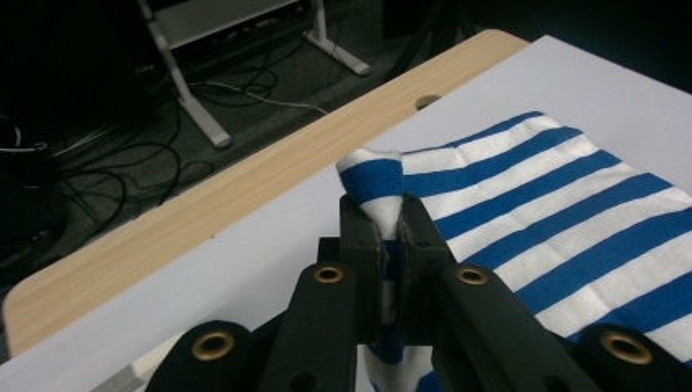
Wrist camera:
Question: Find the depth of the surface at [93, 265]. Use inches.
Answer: 14.7 in

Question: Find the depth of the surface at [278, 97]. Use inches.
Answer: 61.0 in

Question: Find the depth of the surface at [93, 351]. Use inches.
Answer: 11.8 in

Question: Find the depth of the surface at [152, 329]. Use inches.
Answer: 12.2 in

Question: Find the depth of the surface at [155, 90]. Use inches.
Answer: 63.4 in

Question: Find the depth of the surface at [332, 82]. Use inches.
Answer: 62.8 in

